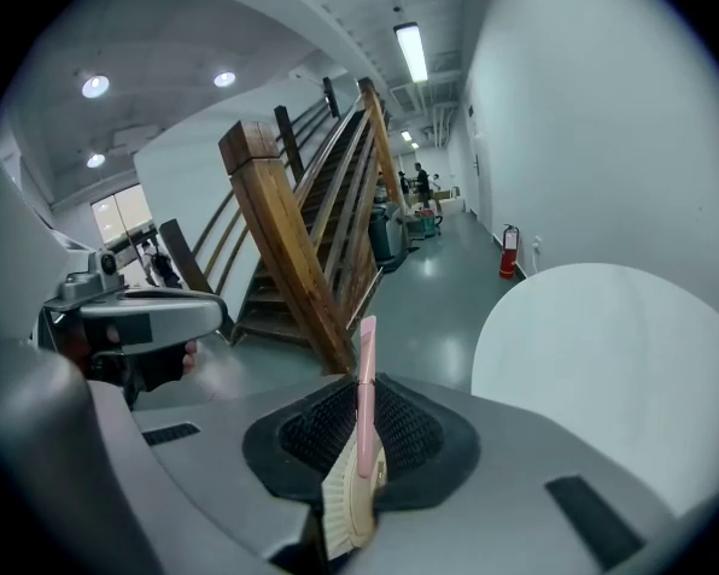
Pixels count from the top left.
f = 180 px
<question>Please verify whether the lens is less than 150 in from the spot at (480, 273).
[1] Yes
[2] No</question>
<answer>1</answer>
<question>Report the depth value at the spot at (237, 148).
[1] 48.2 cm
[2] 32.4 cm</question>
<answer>1</answer>
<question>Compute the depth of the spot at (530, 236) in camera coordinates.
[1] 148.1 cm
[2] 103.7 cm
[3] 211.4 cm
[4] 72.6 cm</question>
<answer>2</answer>
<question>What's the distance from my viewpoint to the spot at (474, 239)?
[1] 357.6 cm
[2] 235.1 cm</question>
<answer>2</answer>
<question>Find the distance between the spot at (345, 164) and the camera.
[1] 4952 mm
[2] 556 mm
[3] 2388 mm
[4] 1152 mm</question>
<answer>4</answer>
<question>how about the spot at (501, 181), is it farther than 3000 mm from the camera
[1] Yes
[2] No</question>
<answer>2</answer>
